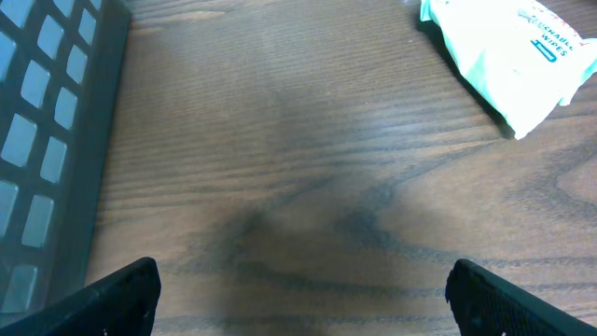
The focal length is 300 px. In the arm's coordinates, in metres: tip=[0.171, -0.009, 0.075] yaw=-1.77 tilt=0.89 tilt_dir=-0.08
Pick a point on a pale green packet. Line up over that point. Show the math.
Pale green packet: at (525, 60)
Spot straight below the gripper: (319, 288)
Gap right in the image ~ 0.129 m
Gap up in the image ~ 0.128 m
Image right, in the arm's axes = (cos(yaw), sin(yaw)) = (cos(-1.77), sin(-1.77)) = (-0.198, -0.980)
Image up, in the arm's axes = (-sin(yaw), cos(yaw)) = (0.980, -0.198)
Move = gap right * image right + gap up * image up = 0.129 * (-0.198, -0.980) + 0.128 * (0.980, -0.198) = (0.100, -0.152) m
Goal = tip + move = (0.171, -0.009) + (0.100, -0.152) = (0.271, -0.161) m
Distance to move = sqrt(0.100**2 + (-0.152)**2) = 0.182 m
Already lined up (within 0.02 m)? 0.182 >= 0.02, so no
